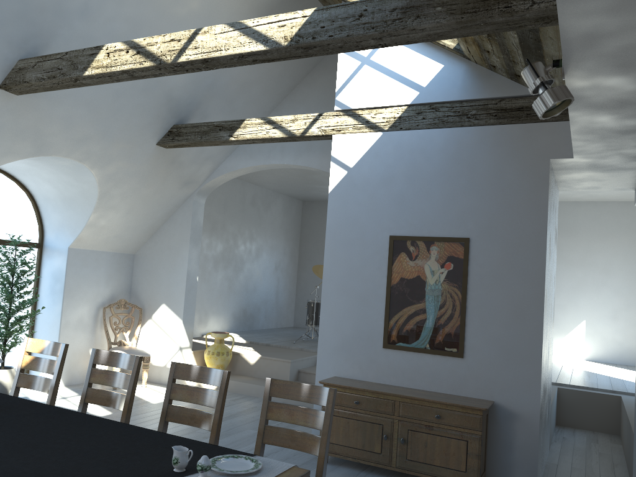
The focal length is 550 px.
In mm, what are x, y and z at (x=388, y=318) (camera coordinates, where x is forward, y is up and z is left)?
(5093, -744, -652)

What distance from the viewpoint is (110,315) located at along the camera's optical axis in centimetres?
788

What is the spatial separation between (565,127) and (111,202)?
5279 millimetres

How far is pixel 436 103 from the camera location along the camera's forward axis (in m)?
5.15

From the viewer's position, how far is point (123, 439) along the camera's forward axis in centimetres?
280

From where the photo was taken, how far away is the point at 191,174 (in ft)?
24.6

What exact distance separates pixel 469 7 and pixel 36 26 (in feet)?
11.8

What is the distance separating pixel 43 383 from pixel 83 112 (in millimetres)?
2786

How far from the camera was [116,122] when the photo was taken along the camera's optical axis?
5.96m

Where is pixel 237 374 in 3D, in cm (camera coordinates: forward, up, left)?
(806, -200, 118)

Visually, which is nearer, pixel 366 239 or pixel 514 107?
pixel 514 107

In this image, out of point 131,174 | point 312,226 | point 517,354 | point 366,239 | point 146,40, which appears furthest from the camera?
point 312,226

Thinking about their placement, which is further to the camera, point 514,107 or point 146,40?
point 514,107

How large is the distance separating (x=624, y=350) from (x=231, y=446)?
7785mm

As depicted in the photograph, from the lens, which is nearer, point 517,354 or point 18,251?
point 517,354

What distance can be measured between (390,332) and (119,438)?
2.82m

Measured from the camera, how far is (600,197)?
9.80 meters

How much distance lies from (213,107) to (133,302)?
3.30 meters

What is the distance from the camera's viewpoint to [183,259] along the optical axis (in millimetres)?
7842

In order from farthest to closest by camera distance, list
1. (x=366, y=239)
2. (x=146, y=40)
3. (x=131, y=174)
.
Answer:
(x=131, y=174) → (x=366, y=239) → (x=146, y=40)

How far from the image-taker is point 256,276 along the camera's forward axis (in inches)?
445

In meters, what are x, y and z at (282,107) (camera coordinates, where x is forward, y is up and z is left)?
(7.36, 1.76, 0.48)

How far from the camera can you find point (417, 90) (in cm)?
520
